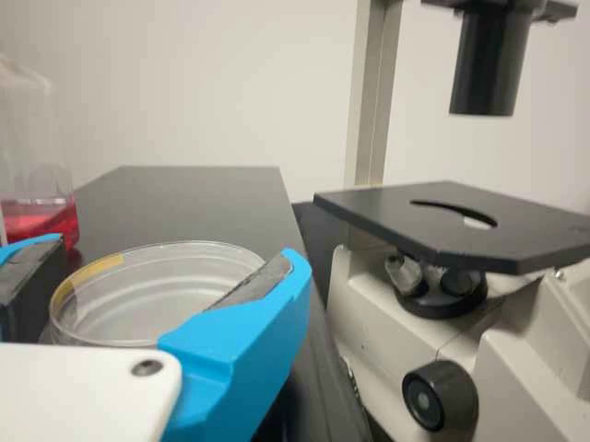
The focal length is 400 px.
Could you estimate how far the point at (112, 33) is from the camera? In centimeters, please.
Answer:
88.3 cm
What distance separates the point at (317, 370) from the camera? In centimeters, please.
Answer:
17.4 cm
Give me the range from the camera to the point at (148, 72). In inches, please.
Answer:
35.9 in
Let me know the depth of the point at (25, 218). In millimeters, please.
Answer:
246 mm
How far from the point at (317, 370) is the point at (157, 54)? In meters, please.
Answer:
0.905 m
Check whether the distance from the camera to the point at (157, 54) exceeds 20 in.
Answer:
yes
